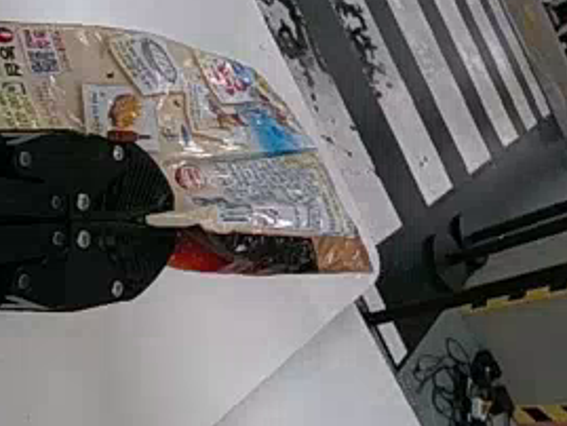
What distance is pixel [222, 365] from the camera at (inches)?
15.4
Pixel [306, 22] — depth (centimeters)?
211.9
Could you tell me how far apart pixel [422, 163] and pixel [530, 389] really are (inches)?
49.9
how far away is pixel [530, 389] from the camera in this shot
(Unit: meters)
2.143
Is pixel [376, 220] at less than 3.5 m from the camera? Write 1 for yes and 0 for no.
1
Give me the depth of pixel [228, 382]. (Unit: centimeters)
39.2
